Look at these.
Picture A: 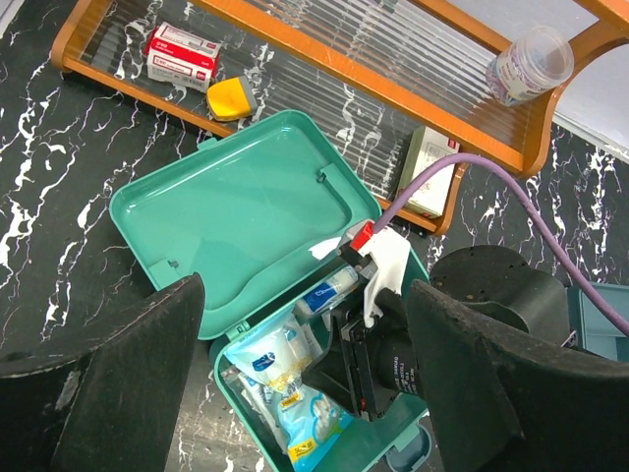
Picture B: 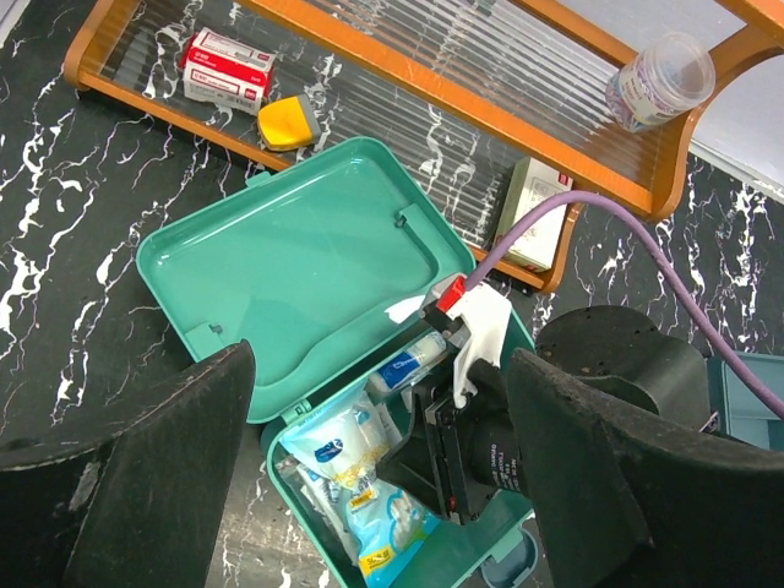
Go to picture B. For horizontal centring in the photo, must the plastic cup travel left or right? Left.
